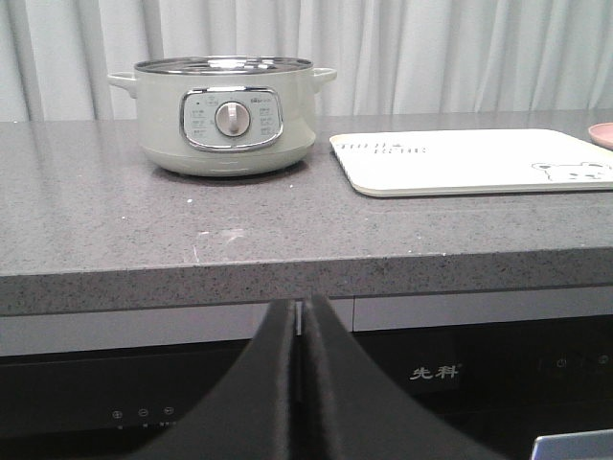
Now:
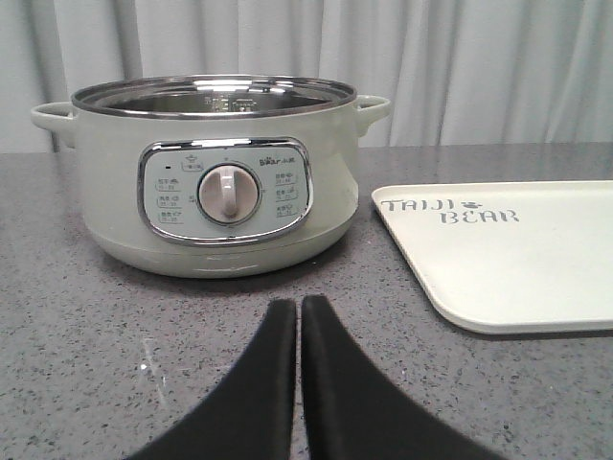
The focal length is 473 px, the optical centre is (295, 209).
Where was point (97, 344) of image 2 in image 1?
[159, 203]
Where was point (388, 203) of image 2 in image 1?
[341, 145]
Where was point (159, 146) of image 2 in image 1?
[192, 91]
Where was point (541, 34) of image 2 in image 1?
[467, 27]
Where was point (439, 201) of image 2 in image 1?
[376, 144]
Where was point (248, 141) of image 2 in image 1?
[244, 88]
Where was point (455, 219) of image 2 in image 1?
[383, 152]
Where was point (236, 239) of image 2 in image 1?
[236, 147]
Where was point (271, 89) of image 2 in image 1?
[259, 65]
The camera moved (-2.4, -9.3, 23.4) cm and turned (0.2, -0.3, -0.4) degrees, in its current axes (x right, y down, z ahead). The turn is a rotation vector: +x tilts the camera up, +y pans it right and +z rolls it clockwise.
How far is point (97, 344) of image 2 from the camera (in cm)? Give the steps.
Match in image 1: (159, 203)
Lens distortion: small
With the camera's turn undone = (159, 203) rotated by (-0.2, 0.3, 0.4) degrees = (162, 204)
Parallax in y = 204 - 344 = -140 px
Pixels from centre = 204 - 209 = -5 px
Depth = (focal length · move down - pixels from centre · move ahead) / parallax = (473 · (-9.3) - (-5) · 23.4) / (-140) = (-4398.9 - (-117)) / (-140) = -4281.9 / (-140) = 30.6 cm
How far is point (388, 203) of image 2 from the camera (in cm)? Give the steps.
Match in image 1: (341, 145)
Lens distortion: small
With the camera's turn undone = (341, 145) rotated by (-0.2, 0.3, 0.4) degrees = (344, 147)
Parallax in y = 147 - 203 = -56 px
Pixels from centre = 147 - 209 = -62 px
Depth = (focal length · move down - pixels from centre · move ahead) / parallax = (473 · (-9.3) - (-62) · 23.4) / (-56) = (-4398.9 - (-1450.8)) / (-56) = -2948.1 / (-56) = 52.6 cm
